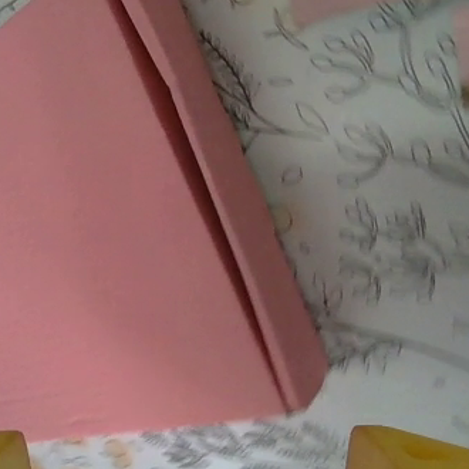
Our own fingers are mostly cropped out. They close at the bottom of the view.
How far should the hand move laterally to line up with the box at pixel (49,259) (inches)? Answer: 1.7 inches left
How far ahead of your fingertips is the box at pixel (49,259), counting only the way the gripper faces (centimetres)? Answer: Approximately 8.8 centimetres
